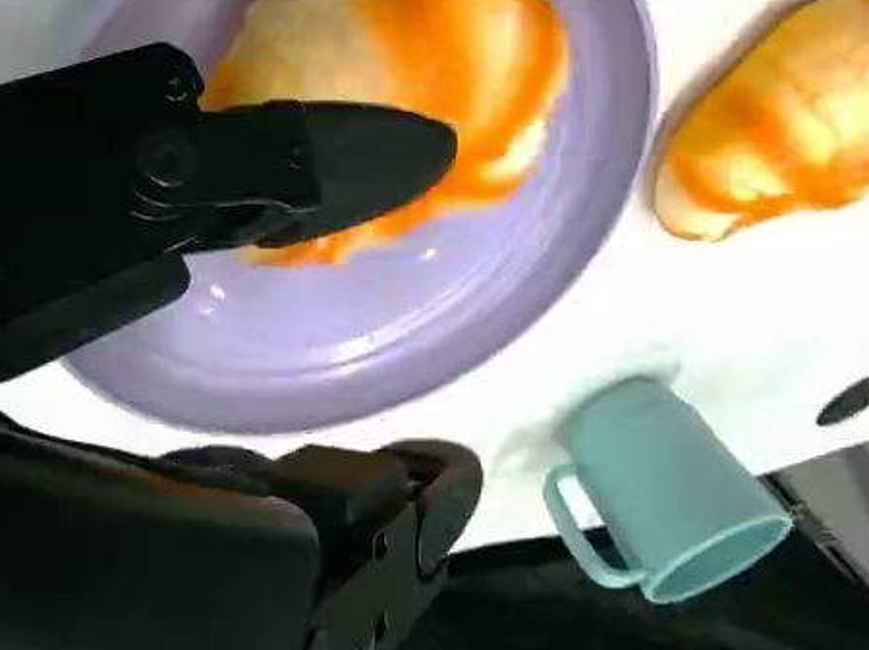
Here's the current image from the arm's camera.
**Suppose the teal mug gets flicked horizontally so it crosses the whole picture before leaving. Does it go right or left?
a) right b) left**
b

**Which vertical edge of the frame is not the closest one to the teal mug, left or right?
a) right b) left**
b

